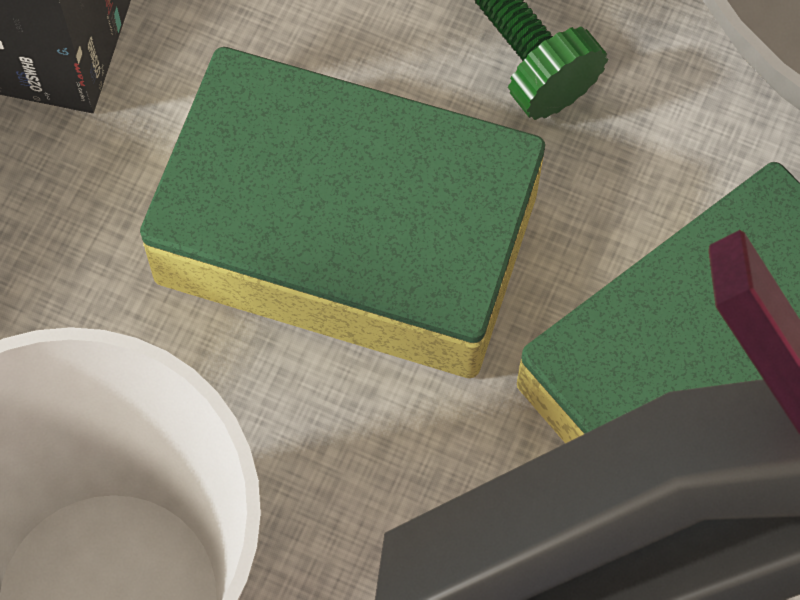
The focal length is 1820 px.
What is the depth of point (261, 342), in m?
0.506
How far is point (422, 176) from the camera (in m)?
0.490
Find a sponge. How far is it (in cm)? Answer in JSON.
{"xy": [344, 210], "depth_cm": 48.6}
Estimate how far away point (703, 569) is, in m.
0.279
